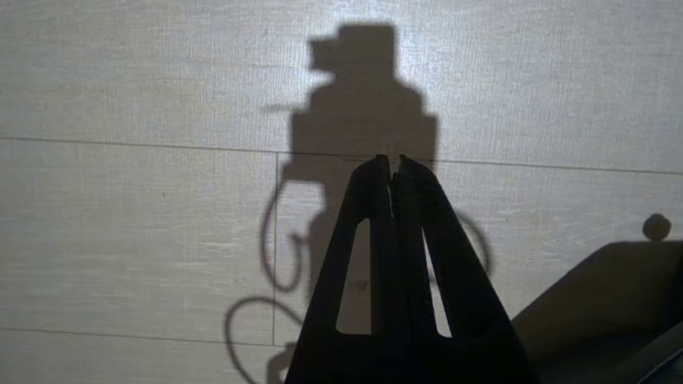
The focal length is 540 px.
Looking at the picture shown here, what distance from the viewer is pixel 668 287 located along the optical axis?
1.711ft

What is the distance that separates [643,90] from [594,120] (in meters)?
0.050

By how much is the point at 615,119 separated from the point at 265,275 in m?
0.359

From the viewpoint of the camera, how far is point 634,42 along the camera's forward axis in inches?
18.68

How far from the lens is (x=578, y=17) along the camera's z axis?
471 millimetres

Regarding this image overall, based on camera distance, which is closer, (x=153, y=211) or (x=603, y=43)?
(x=603, y=43)

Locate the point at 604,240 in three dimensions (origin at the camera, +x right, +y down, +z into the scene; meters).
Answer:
(0.253, 0.047, 0.514)

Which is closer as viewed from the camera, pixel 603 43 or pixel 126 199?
pixel 603 43

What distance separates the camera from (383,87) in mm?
488

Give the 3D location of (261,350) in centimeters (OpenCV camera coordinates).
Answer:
(-8.2, 16.1, 54.6)

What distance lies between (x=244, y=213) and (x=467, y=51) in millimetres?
254

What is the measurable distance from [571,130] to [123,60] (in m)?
0.414

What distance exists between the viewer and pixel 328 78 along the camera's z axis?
48.8 cm

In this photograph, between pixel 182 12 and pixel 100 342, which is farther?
pixel 100 342

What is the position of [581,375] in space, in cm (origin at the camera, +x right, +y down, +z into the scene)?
(20.7, 15.9, 46.0)

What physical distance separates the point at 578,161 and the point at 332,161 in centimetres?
22.9

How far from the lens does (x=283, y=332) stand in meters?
0.542

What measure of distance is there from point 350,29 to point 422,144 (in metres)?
0.123

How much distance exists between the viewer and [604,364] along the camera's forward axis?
468 mm

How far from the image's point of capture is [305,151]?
502 mm

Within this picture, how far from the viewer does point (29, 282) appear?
1.778 ft
